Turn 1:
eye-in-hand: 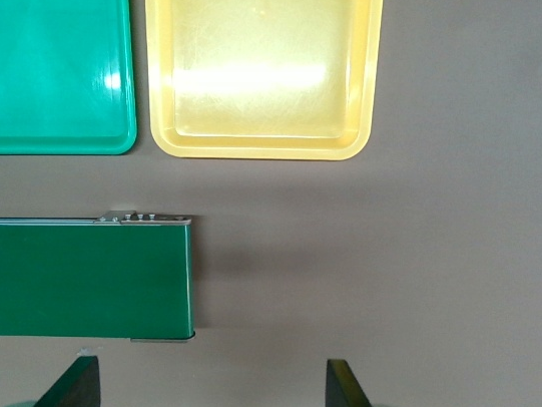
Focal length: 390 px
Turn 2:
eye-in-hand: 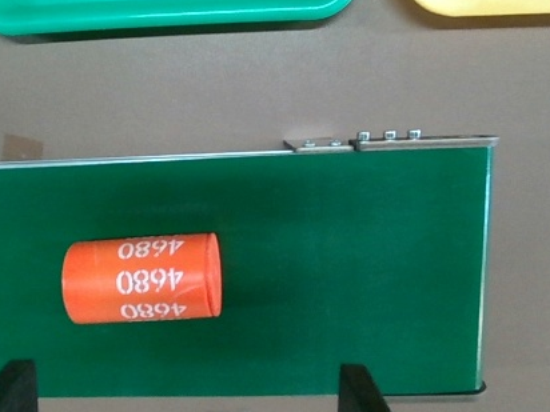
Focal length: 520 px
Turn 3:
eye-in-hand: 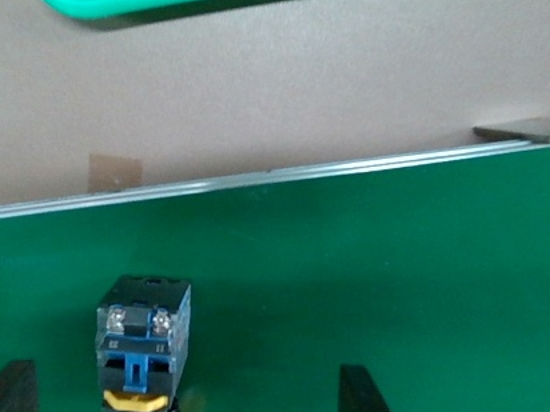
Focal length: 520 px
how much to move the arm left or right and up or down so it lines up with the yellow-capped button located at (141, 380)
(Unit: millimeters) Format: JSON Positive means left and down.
{"left_mm": 18, "down_mm": 7}
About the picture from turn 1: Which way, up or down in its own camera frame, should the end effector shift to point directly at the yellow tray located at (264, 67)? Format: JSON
{"result": "up"}
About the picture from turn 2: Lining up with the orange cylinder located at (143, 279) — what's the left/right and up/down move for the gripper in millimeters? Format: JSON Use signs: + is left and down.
{"left_mm": 28, "down_mm": -7}
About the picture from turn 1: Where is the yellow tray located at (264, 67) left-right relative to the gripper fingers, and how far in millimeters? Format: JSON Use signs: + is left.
{"left_mm": -42}
